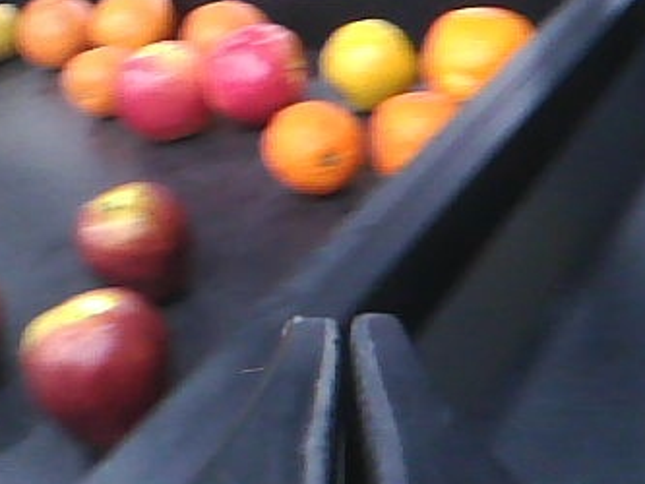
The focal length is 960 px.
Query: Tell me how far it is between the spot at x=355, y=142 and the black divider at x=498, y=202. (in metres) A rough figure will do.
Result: 0.16 m or so.
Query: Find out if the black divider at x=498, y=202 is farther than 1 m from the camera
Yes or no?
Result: No.
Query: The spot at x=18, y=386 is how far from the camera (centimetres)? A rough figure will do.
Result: Maybe 62 cm.
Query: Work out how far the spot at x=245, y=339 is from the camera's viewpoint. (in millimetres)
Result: It's 495 mm away.
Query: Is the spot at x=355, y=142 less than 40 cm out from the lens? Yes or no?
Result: No.
